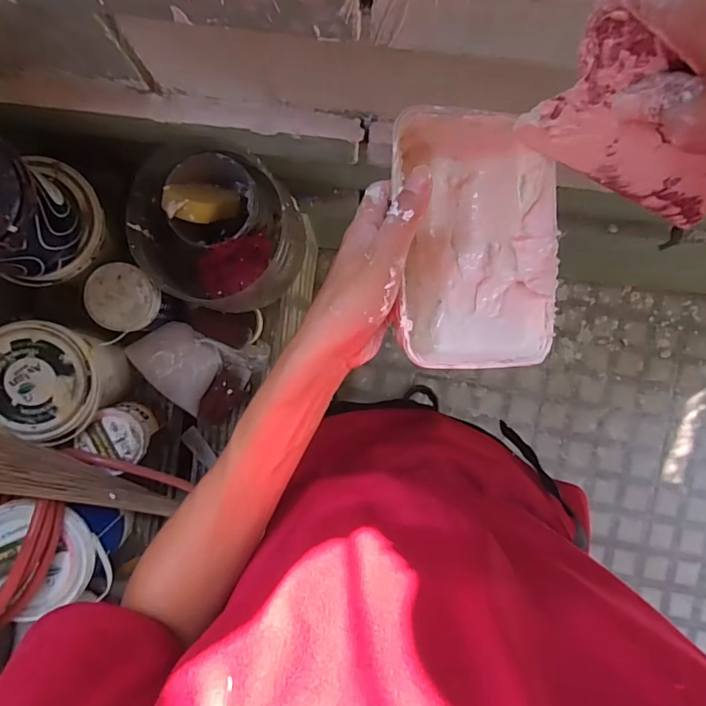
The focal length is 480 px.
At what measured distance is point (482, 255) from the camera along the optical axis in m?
0.344

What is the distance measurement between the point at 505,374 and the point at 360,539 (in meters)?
1.213

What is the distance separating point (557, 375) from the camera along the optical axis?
4.702ft

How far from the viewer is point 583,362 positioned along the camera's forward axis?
1446mm

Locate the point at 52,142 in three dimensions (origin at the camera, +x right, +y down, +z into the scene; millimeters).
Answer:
(-518, -361, 818)

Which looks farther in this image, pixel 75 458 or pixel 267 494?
pixel 75 458

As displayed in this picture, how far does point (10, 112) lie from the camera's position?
75.4cm

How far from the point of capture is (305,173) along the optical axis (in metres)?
0.822

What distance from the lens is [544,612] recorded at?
26.5cm

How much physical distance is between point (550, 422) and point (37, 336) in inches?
51.92

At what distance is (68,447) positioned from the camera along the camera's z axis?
74.1cm

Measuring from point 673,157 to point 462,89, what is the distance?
308mm

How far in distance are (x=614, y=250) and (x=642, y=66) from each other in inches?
51.61

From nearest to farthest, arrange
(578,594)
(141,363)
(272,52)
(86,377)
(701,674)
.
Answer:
(701,674) < (578,594) < (272,52) < (86,377) < (141,363)

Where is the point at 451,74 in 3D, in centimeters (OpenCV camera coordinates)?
(10.6, -30.0, 51.2)

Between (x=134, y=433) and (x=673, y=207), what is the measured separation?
0.759 meters

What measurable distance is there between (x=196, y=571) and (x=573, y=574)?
25.1 cm

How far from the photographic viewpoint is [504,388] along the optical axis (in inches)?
57.49

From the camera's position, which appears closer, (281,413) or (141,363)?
(281,413)

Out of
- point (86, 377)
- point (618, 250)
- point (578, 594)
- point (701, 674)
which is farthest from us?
point (618, 250)

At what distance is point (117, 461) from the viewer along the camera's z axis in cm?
75.8

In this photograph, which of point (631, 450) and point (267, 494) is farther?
point (631, 450)

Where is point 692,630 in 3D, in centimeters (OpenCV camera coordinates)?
(104.0, 85.0, 145.7)
